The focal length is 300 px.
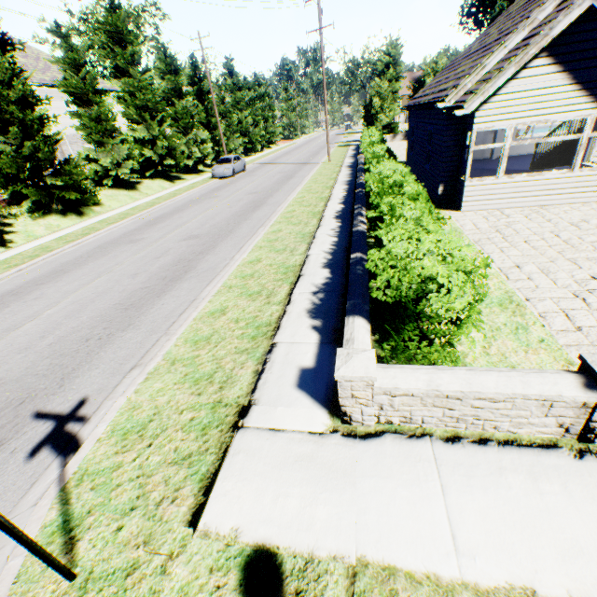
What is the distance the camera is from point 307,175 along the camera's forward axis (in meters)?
22.2

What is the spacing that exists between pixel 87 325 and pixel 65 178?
45.8 ft

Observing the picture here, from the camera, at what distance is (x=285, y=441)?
11.8ft

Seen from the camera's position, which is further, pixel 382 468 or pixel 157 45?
pixel 157 45

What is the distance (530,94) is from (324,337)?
958 centimetres

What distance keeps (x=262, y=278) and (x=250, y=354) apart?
2918 millimetres

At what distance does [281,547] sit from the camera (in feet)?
8.89

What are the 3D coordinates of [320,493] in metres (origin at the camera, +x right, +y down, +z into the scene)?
(0.22, 2.00, 3.05)

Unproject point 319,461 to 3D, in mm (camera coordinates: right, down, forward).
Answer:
(235, 1826, 3348)

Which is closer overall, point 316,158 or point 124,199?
point 124,199

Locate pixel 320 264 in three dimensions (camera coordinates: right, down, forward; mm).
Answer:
(583, -906, 7945)

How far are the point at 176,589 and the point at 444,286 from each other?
3793 mm

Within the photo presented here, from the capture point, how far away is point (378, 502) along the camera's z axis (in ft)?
9.59

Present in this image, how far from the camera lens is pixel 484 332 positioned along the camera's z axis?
4.98m

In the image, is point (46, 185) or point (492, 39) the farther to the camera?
point (46, 185)

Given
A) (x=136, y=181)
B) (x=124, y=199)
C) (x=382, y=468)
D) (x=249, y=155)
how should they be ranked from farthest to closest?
(x=249, y=155), (x=136, y=181), (x=124, y=199), (x=382, y=468)

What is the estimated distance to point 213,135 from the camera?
33.9 meters

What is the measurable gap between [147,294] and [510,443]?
8.04 meters

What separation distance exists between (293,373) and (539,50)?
10808 mm

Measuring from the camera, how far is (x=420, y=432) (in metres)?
3.49

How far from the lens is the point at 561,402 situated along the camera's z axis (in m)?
3.01

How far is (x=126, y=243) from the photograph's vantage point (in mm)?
12383

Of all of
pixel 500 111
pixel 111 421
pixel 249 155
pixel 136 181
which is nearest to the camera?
pixel 111 421
